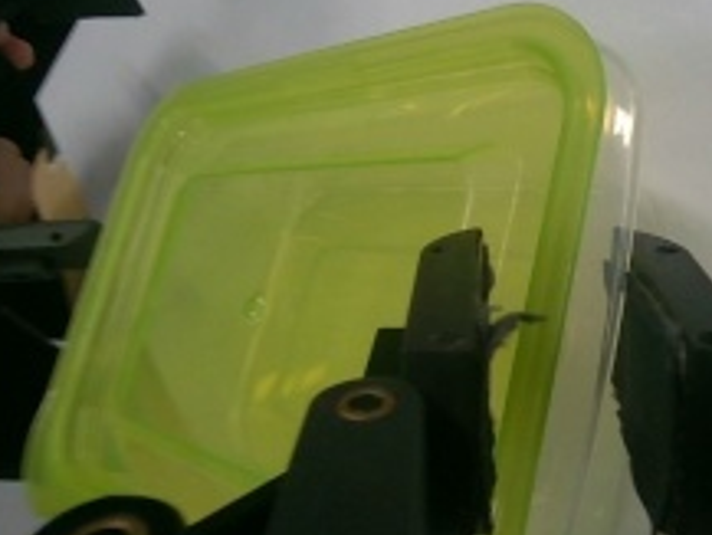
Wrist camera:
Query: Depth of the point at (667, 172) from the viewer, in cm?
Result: About 13.9 centimetres
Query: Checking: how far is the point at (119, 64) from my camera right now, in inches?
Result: About 14.9 inches
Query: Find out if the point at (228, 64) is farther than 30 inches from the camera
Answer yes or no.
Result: No
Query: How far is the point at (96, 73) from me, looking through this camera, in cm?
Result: About 39.7 centimetres
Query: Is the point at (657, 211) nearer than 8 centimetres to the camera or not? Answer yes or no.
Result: No
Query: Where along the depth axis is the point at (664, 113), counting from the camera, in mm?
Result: About 144 millimetres
